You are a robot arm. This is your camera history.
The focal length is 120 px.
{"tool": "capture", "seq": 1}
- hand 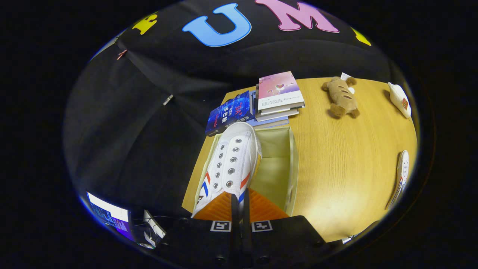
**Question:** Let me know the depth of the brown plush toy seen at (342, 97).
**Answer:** The depth is 0.293 m.

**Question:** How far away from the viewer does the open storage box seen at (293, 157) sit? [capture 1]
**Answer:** 0.191 m, roughly.

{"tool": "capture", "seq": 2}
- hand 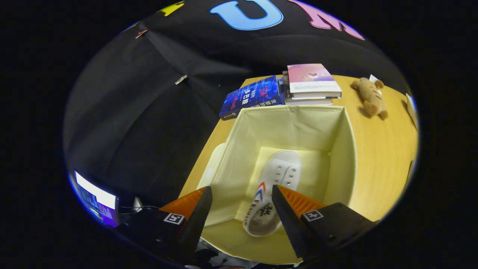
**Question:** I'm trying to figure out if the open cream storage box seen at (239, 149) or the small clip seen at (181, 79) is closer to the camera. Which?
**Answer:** Closer: the open cream storage box

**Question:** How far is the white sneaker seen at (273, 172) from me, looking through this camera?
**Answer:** Looks like 0.246 m.

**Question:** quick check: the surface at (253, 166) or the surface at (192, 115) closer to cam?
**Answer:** The closer one is the surface at (253, 166).

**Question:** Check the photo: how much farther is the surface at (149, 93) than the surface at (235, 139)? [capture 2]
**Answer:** The surface at (149, 93) sits 0.342 m further back.

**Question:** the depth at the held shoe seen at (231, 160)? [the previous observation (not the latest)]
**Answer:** 0.154 m, roughly.

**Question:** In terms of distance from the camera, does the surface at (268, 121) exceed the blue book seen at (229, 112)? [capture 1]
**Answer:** No.

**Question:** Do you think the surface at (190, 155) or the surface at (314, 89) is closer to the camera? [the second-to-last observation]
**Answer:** I'd say the surface at (314, 89).

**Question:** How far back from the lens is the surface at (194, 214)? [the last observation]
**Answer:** I'd estimate 0.079 m.

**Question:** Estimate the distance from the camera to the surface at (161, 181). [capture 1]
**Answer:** About 0.706 m.

